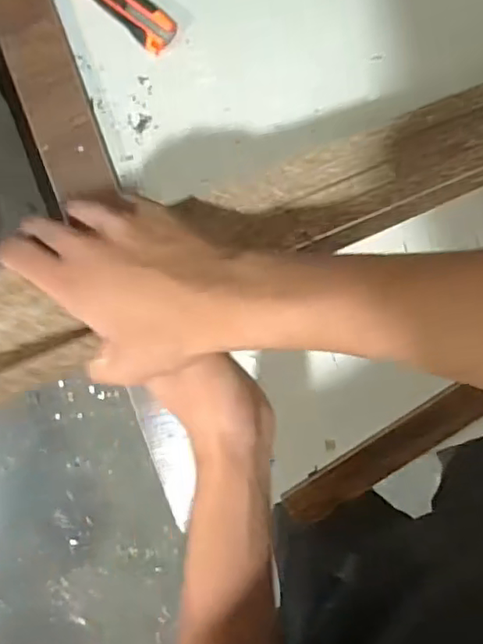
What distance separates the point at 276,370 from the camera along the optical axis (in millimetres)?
693

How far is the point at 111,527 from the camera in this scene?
57.91 inches

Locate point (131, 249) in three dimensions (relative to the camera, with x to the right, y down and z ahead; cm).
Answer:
(-6.3, -4.1, 34.2)

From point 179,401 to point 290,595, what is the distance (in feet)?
1.154

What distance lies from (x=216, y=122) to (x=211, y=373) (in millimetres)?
385

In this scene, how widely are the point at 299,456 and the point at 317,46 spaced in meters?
0.450

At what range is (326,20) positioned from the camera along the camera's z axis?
0.644m

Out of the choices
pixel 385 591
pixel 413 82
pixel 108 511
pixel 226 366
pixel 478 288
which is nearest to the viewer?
pixel 478 288

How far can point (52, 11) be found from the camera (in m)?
0.671

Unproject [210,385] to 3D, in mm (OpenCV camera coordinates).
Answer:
(-21, 42, 393)

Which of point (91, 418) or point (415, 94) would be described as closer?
point (415, 94)

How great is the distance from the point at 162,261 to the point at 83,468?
1.267 meters

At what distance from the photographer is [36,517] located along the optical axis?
4.943 ft

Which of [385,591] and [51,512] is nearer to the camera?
[385,591]

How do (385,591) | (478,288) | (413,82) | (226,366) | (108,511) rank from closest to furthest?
1. (478,288)
2. (226,366)
3. (385,591)
4. (413,82)
5. (108,511)

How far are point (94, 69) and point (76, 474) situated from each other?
107.5 cm

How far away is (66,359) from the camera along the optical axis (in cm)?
35.8

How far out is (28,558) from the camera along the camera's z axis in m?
1.521

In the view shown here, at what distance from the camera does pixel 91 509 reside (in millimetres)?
1476

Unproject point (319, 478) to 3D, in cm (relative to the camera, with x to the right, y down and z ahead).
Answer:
(8.8, 17.8, 67.8)

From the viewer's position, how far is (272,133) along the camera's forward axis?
673mm

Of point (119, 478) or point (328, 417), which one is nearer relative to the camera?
point (328, 417)

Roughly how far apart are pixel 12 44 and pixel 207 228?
41.1 cm
